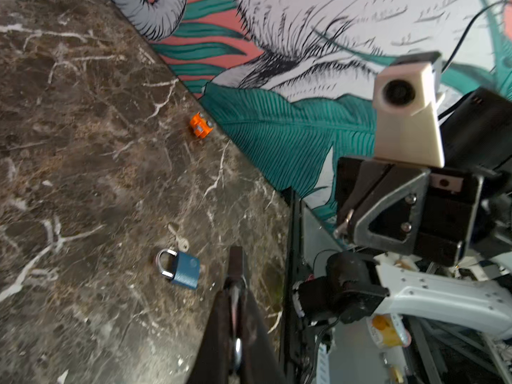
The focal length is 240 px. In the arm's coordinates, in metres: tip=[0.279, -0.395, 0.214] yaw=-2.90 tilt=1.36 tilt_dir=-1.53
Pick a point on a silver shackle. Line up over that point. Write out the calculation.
Silver shackle: pixel (236, 345)
Going straight down, the gripper lands at: (65, 376)
Offset right in the image ≈ -0.011 m (measured in the arm's xy plane; from this camera angle, the point appears right of the landing spot)
Offset up in the image ≈ -0.016 m (measured in the arm's xy plane; from this camera angle, the point appears above the landing spot)
Image right, in the arm's axes = (cos(yaw), sin(yaw)) = (cos(-2.90), sin(-2.90)) = (-0.971, -0.239)
Image up, in the arm's axes = (-sin(yaw), cos(yaw)) = (0.239, -0.971)
Move = offset right × image right + offset up × image up = -0.011 × (-0.971, -0.239) + (-0.016) × (0.239, -0.971) = (0.007, 0.018) m
Goal = tip + move = (0.279, -0.395) + (0.007, 0.018) = (0.286, -0.377) m
Distance to move = √(0.007² + 0.018²) = 0.019 m
Lined up already (within 0.02 m)? 0.019 < 0.02, so yes
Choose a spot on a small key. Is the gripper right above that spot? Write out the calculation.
Small key: pixel (183, 243)
Going straight down, the gripper lands at: (65, 376)
Offset right in the image ≈ 0.085 m
Offset up in the image ≈ 0.142 m
Image right, in the arm's axes = (cos(yaw), sin(yaw)) = (cos(-2.90), sin(-2.90)) = (-0.971, -0.239)
Image up, in the arm's axes = (-sin(yaw), cos(yaw)) = (0.239, -0.971)
Move = offset right × image right + offset up × image up = 0.085 × (-0.971, -0.239) + 0.142 × (0.239, -0.971) = (-0.049, -0.158) m
Goal = tip + move = (0.279, -0.395) + (-0.049, -0.158) = (0.230, -0.553) m
Distance to move = √((-0.049)² + (-0.158)²) = 0.165 m
Lined up (within 0.02 m)? 0.165 ≥ 0.02, so no
